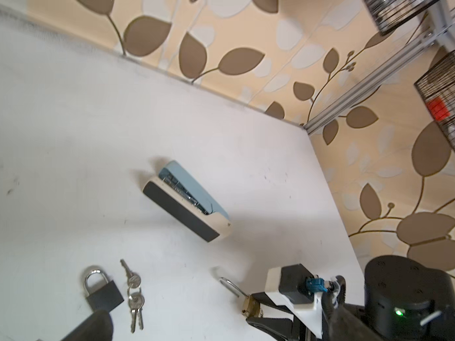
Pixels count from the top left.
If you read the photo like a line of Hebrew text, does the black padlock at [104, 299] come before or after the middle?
after
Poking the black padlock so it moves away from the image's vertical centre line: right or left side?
right
